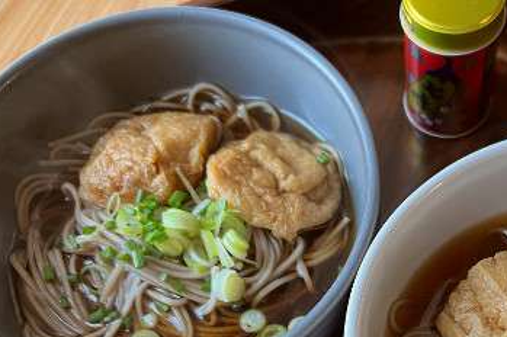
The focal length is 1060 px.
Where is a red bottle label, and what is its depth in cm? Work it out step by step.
Position in the image: (446, 89)
Endpoints: (404, 95), (490, 82)
Apparent span = √((490 − 404)² + (95 − 82)²) = 87 px
Physical span ≈ 3.8 cm
Depth = focal length × physical span ÷ apparent span = 1060 × 3.8 ÷ 87 = 46.3 cm
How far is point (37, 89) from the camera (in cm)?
48.9
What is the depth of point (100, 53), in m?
0.50
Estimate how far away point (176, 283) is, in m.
0.48
